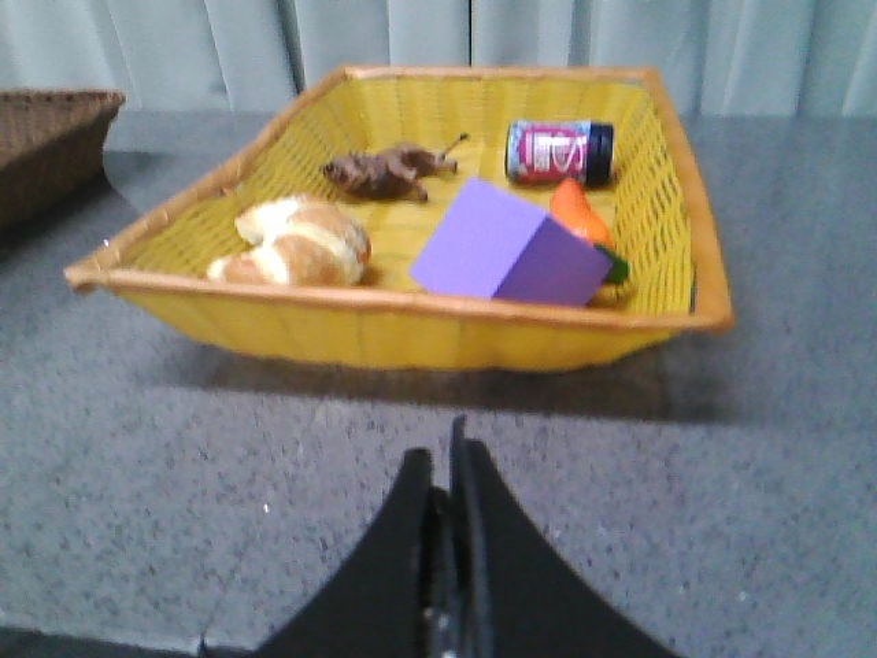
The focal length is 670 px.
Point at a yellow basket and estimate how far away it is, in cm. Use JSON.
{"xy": [381, 322], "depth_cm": 29.5}
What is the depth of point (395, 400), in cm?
33.0
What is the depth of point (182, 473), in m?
0.296
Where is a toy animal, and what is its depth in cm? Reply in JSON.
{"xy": [385, 174], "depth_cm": 50.2}
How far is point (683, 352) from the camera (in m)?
0.355
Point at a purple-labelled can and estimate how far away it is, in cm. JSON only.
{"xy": [546, 151], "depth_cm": 49.9}
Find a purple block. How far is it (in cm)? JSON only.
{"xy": [498, 246], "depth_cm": 30.2}
